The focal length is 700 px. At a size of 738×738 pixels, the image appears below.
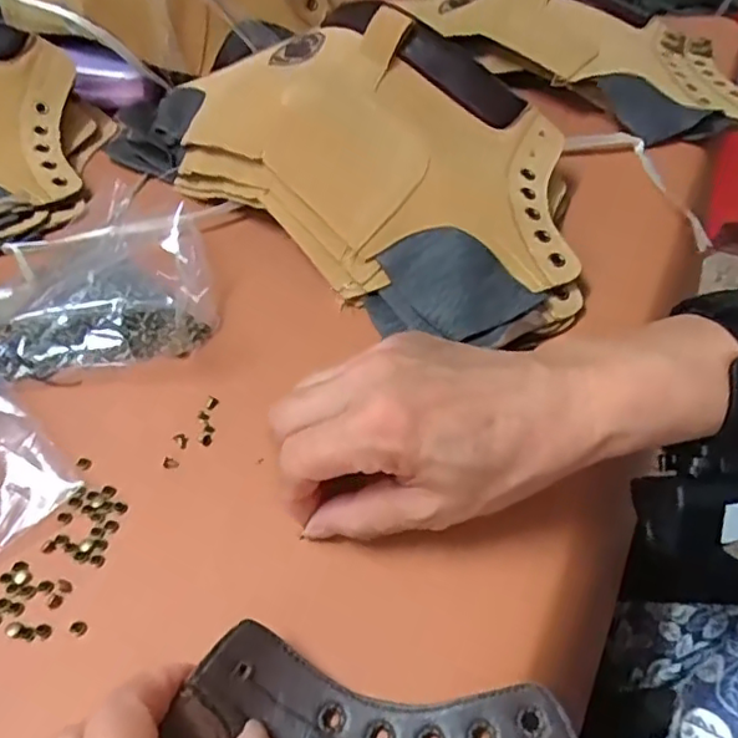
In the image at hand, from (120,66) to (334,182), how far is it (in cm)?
22.1

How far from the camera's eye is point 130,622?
264mm

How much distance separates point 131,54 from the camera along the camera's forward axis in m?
0.480

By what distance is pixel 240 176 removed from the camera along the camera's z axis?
40.0 centimetres

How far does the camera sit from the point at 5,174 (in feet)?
1.407

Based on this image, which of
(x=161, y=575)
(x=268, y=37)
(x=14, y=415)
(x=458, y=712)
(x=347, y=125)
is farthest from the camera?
(x=268, y=37)

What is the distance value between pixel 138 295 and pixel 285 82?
0.145m

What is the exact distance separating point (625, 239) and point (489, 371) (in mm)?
309

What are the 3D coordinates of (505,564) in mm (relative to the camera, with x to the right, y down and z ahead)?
(55, 78, 283)

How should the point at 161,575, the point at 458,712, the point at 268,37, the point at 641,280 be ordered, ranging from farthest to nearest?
1. the point at 641,280
2. the point at 268,37
3. the point at 161,575
4. the point at 458,712

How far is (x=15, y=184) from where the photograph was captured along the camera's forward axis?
428 mm

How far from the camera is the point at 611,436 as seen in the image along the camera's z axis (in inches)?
9.92

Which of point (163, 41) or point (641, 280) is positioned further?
point (641, 280)

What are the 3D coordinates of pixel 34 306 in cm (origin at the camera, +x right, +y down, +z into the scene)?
(-17.4, -3.2, 36.5)

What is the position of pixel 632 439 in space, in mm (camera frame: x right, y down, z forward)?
(95, 26, 255)

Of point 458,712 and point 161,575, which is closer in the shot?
point 458,712

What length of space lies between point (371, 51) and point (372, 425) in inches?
10.17

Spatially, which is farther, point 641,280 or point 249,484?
point 641,280

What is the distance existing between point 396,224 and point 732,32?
0.400 meters

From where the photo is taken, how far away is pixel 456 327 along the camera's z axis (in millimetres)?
345

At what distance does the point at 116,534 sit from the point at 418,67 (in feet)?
0.980

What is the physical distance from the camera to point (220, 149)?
1.335 ft

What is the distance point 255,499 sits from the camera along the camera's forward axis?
0.299 metres
